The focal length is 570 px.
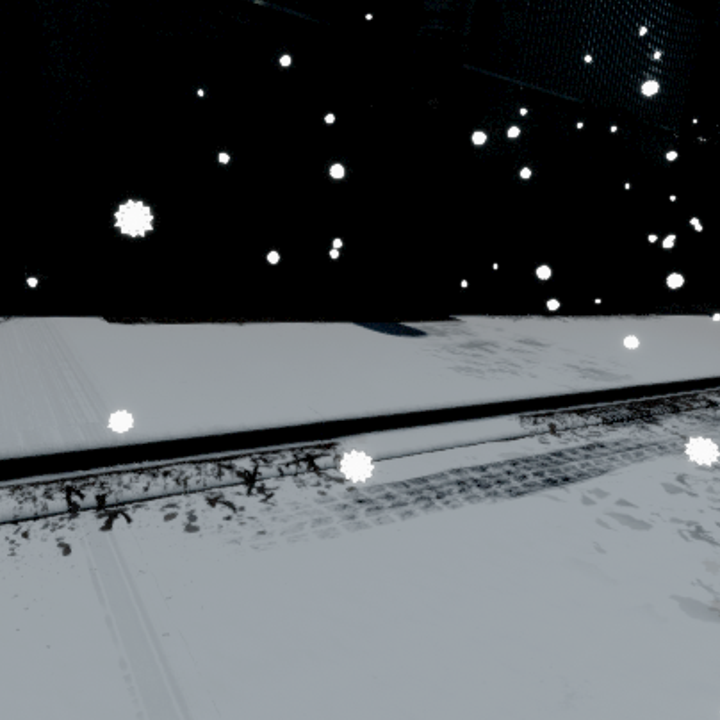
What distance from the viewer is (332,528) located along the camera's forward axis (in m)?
4.00

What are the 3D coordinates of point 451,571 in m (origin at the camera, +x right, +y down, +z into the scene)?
(0.54, 1.28, 3.78)

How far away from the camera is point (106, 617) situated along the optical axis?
286cm

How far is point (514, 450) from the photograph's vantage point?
234 inches

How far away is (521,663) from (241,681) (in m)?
1.38

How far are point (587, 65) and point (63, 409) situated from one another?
13.5 meters

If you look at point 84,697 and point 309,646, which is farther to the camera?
point 309,646

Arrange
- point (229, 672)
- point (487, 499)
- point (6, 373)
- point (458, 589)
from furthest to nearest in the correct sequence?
point (6, 373)
point (487, 499)
point (458, 589)
point (229, 672)

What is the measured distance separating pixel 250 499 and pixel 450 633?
164 cm

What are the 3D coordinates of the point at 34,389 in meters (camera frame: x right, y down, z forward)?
(-2.92, 0.26, 4.86)

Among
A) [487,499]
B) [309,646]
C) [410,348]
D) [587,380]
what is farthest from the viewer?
[410,348]

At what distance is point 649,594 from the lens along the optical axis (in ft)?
12.7

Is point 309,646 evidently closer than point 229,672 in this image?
No

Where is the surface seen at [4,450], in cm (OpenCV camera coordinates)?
(-239, 60, 367)

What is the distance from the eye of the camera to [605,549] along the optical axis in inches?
171

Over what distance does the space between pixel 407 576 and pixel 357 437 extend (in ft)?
6.30

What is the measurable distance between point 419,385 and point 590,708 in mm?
4020

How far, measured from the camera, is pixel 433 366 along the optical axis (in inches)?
304

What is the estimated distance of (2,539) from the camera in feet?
10.7

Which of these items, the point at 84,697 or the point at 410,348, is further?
the point at 410,348

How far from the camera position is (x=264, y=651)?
113 inches

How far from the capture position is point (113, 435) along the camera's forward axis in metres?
4.11

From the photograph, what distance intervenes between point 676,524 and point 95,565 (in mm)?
4277
